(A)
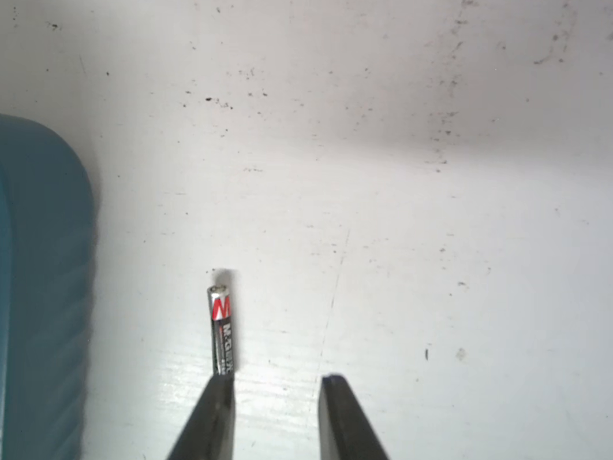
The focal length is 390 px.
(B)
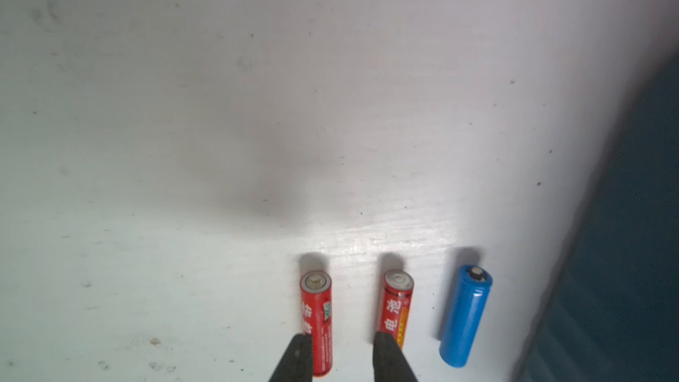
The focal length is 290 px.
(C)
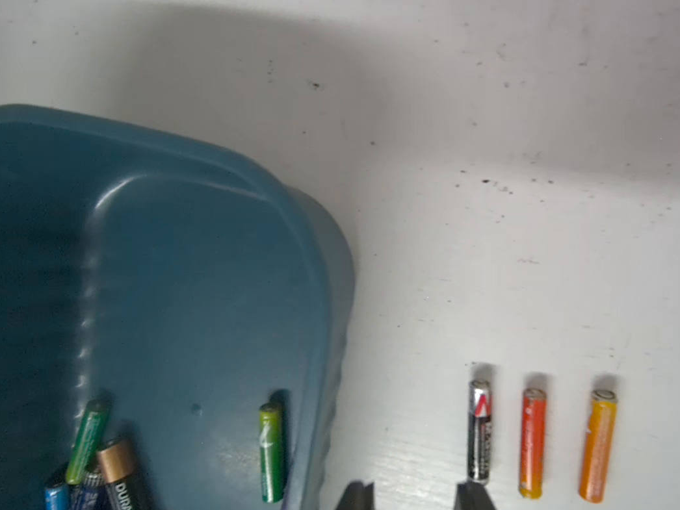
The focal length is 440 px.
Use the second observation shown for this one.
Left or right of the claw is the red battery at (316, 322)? left
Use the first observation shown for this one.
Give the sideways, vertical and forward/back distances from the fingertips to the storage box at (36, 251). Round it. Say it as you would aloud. left eight centimetres, up zero centimetres, forward five centimetres
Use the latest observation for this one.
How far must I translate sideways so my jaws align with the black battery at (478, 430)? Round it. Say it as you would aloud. right three centimetres
